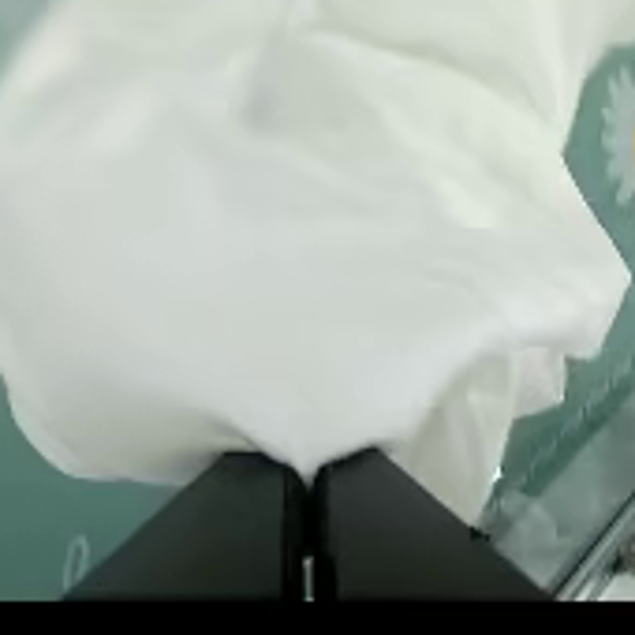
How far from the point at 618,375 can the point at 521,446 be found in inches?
4.37

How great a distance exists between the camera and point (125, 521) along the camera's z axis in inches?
15.24

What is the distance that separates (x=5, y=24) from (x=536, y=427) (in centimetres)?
38.5

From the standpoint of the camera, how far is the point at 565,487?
57.8 centimetres

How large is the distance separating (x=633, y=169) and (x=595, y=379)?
0.16m

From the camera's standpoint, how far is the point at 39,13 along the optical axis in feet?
1.16

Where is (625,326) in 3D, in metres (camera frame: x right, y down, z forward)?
(0.216, 0.007, 0.628)

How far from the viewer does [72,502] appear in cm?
37.3

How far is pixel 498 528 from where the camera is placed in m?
0.54

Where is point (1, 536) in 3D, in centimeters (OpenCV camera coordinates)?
(-12.4, 8.6, 35.5)

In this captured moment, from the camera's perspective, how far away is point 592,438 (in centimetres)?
59.8

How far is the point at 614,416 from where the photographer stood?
61.5 centimetres

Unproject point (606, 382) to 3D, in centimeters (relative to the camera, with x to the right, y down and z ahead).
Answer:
(19.7, 4.5, 61.2)

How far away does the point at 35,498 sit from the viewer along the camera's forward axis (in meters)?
0.36

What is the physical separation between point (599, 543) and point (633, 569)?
0.119 feet

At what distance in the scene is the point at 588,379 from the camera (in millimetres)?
599

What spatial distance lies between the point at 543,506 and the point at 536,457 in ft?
0.10
